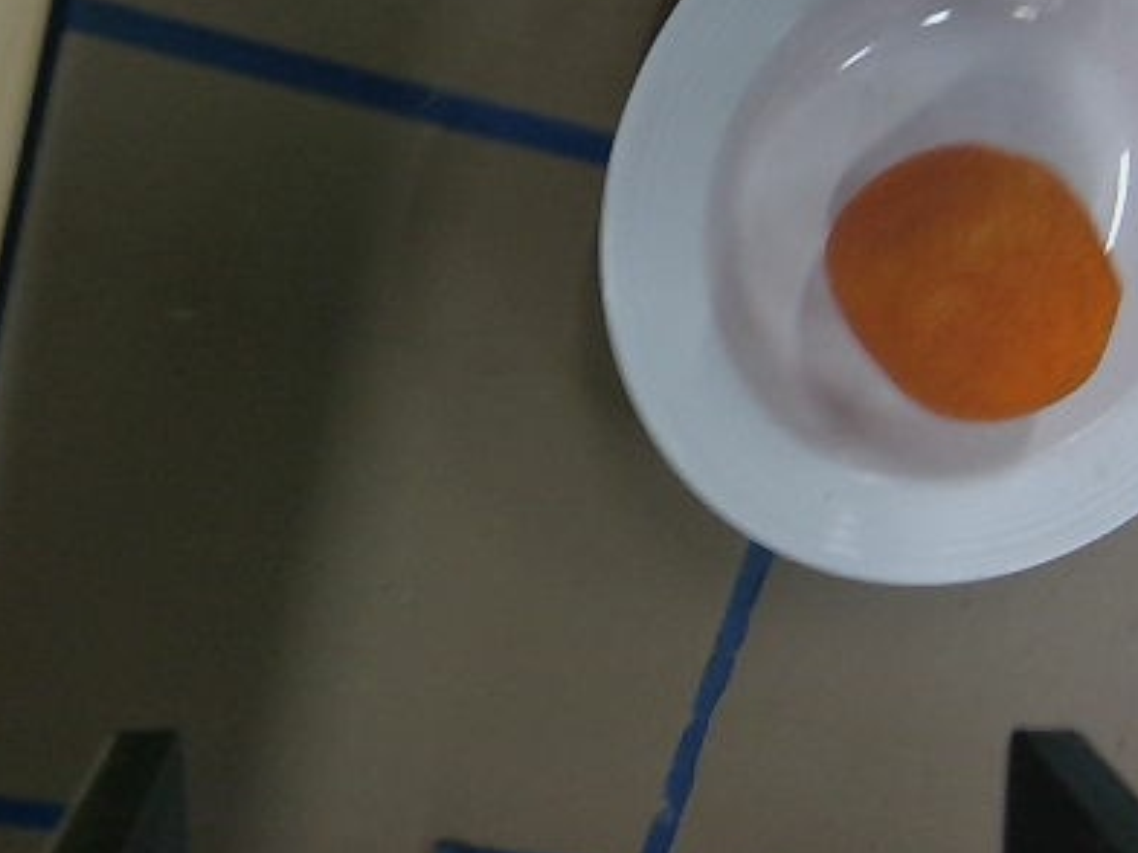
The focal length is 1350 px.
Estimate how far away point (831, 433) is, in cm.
39.9
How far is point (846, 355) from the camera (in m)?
0.407
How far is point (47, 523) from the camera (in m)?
0.374
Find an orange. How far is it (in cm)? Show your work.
Position in the image: (971, 271)
Endpoints: (907, 161), (1046, 405)
Apparent size = √((1046 - 907)² + (405 - 161)²) = 281 px
Physical size ≈ 7.4 cm
Distance from the camera = focal length · physical size / apparent size = 1350 · 7.4 / 281 = 35.6 cm
